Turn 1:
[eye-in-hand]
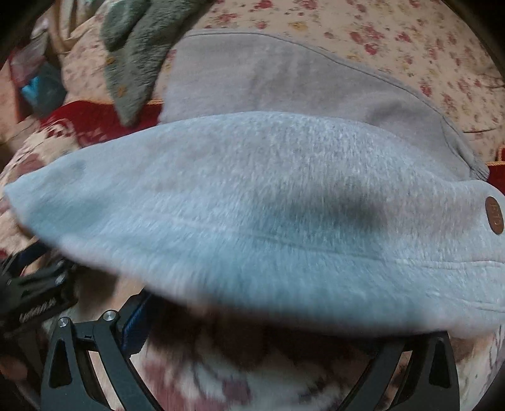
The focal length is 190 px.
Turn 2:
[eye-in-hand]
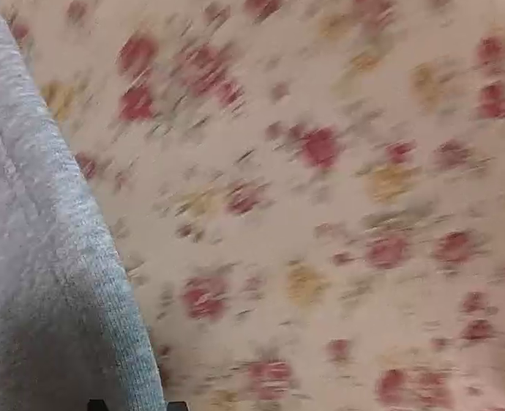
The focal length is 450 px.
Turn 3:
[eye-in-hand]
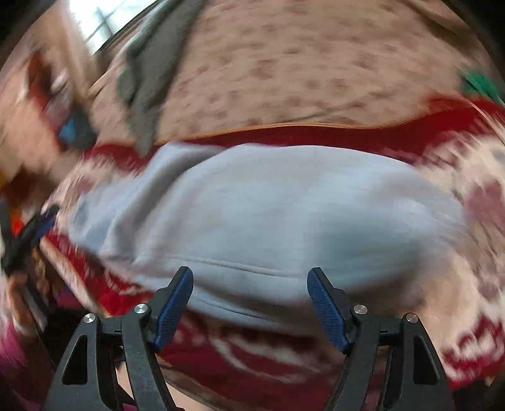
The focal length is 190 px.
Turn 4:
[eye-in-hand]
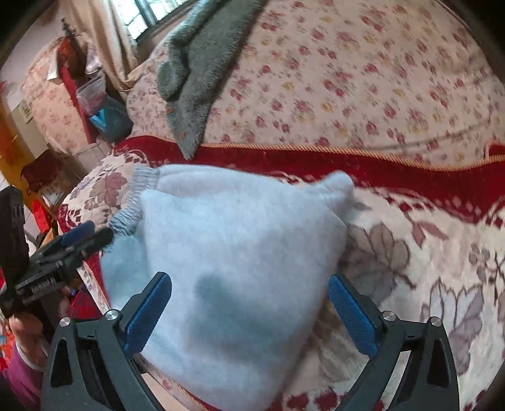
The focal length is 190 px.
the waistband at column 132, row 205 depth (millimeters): 220
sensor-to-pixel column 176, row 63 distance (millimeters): 410
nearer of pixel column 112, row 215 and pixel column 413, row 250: pixel column 413, row 250
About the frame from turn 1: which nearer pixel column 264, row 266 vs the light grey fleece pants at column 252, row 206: pixel column 264, row 266
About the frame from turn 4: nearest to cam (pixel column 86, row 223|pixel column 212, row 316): pixel column 212, row 316
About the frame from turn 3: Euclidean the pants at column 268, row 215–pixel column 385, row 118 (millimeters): 376
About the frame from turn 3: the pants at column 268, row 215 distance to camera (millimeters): 203
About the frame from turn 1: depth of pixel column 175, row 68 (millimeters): 206
